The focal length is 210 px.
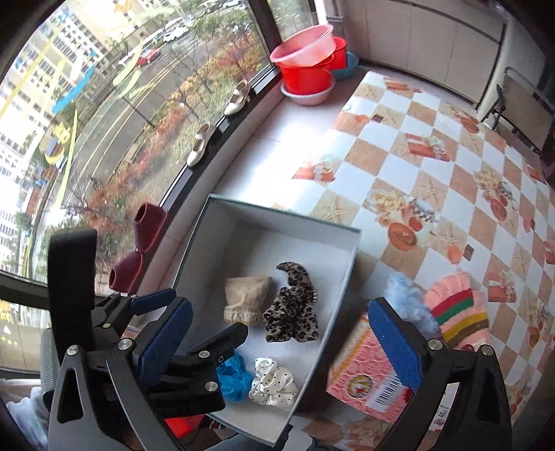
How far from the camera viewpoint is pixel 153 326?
7.7 cm

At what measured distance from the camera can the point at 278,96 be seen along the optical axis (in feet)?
3.689

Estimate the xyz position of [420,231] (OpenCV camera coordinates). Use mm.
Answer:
(222, -8, 284)

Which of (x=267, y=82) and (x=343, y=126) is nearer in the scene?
(x=343, y=126)

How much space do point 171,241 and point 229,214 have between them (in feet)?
2.636

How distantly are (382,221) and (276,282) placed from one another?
18.8cm

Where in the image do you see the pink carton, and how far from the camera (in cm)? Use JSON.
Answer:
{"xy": [364, 378], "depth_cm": 13.2}

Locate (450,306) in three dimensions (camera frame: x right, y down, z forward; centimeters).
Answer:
(22.6, 9.2, 20.7)

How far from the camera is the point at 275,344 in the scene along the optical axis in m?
0.289

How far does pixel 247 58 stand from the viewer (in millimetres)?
968

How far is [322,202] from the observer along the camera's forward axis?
338 mm

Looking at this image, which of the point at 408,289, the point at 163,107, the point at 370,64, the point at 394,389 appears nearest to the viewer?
the point at 394,389

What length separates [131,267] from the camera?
82.2 cm

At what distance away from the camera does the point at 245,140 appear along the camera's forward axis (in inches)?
43.96

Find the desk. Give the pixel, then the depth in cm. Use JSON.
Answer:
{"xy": [451, 156], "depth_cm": 29.3}

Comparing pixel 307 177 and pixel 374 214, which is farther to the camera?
pixel 307 177

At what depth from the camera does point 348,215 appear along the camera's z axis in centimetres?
32.2

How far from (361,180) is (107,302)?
0.389 m

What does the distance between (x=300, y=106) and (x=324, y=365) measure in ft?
4.254
